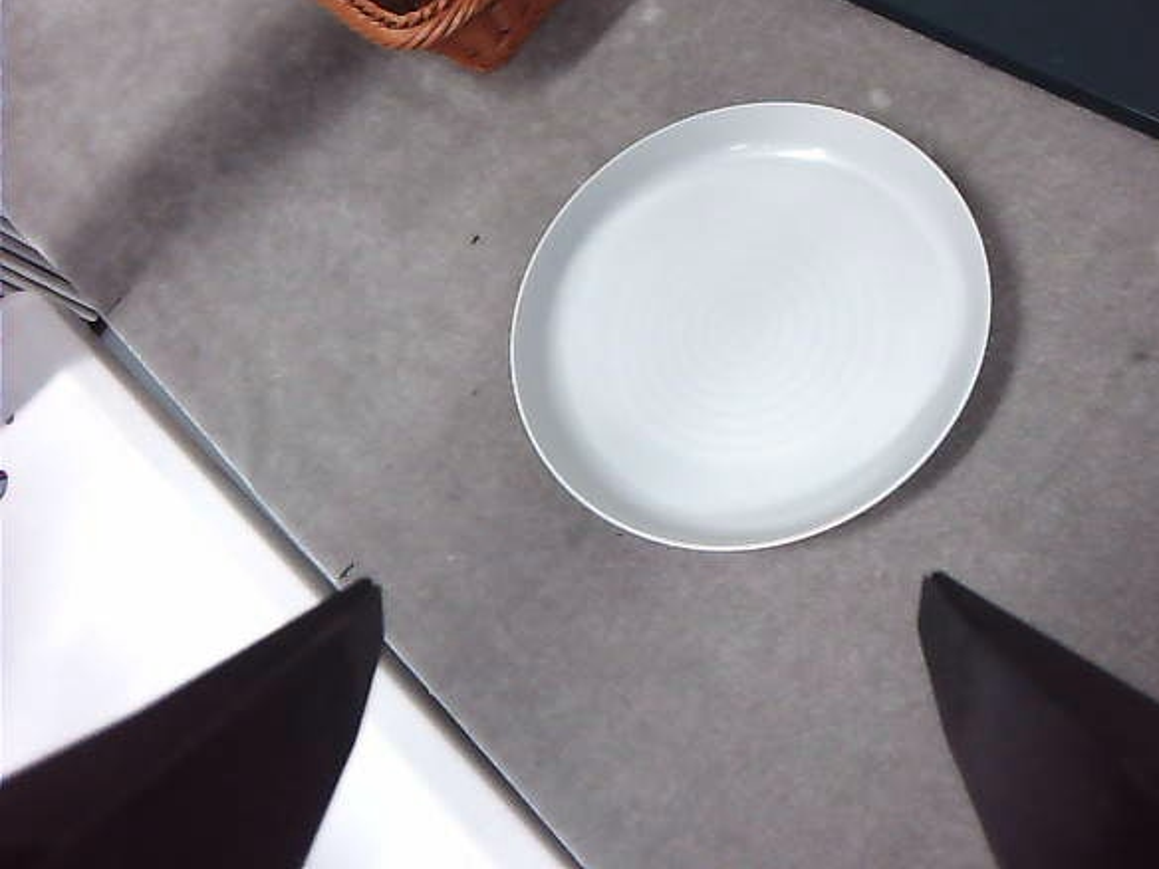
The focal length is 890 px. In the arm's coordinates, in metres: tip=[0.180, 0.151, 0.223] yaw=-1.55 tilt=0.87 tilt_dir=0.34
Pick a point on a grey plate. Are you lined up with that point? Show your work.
Grey plate: pixel (755, 324)
Going straight down, the gripper lands at: (863, 725)
Error right in the picture ≈ -0.026 m
Error up in the picture ≈ 0.148 m
Picture right, in the arm's axes = (cos(yaw), sin(yaw)) = (cos(-1.55), sin(-1.55)) = (0.021, -1.000)
Picture up, in the arm's axes = (-sin(yaw), cos(yaw)) = (1.000, 0.021)
Move = error right · picture right + error up · picture up = -0.026 · (0.021, -1.000) + 0.148 · (1.000, 0.021) = (0.147, 0.029) m
Goal = tip + move = (0.180, 0.151) + (0.147, 0.029) = (0.327, 0.180) m
Distance to move = √(0.147² + 0.029²) = 0.150 m
Lined up (within 0.02 m)? 0.150 ≥ 0.02, so no
